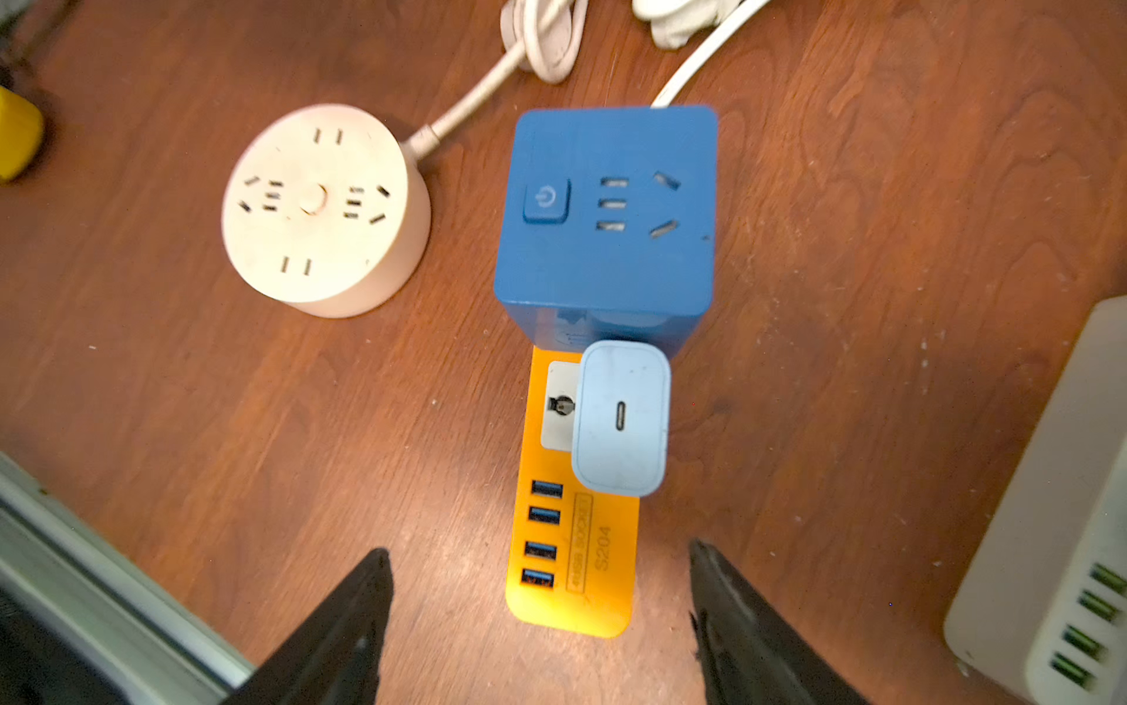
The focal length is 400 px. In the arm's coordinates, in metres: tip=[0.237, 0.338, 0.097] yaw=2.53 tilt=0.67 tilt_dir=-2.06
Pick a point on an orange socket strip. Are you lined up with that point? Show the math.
Orange socket strip: at (601, 548)
Going straight down, the gripper lands at: (564, 519)
Offset right in the picture: about 0.014 m
Offset up in the picture: about -0.010 m
Picture right, in the arm's axes = (cos(yaw), sin(yaw)) = (cos(2.53), sin(2.53)) = (-0.819, 0.574)
Picture up, in the arm's axes = (-sin(yaw), cos(yaw)) = (-0.574, -0.819)
Move = offset right * picture right + offset up * picture up = 0.014 * (-0.819, 0.574) + (-0.010) * (-0.574, -0.819) = (-0.006, 0.016) m
Target = tip + move = (0.237, 0.338) + (-0.006, 0.016) = (0.231, 0.354) m
Distance to move = sqrt((-0.006)^2 + 0.016^2) = 0.017 m
Lined up (within 0.02 m)? 0.017 < 0.02, so yes
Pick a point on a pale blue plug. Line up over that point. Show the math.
Pale blue plug: at (621, 418)
Going straight down, the gripper lands at: (564, 519)
Offset right in the picture: about 0.020 m
Offset up in the picture: about 0.035 m
Picture right, in the arm's axes = (cos(yaw), sin(yaw)) = (cos(2.53), sin(2.53)) = (-0.819, 0.574)
Picture up, in the arm's axes = (-sin(yaw), cos(yaw)) = (-0.574, -0.819)
Move = offset right * picture right + offset up * picture up = 0.020 * (-0.819, 0.574) + 0.035 * (-0.574, -0.819) = (-0.036, -0.017) m
Target = tip + move = (0.237, 0.338) + (-0.036, -0.017) = (0.201, 0.321) m
Distance to move = sqrt((-0.036)^2 + (-0.017)^2) = 0.040 m
Lined up already (within 0.02 m)? 0.040 >= 0.02, so no
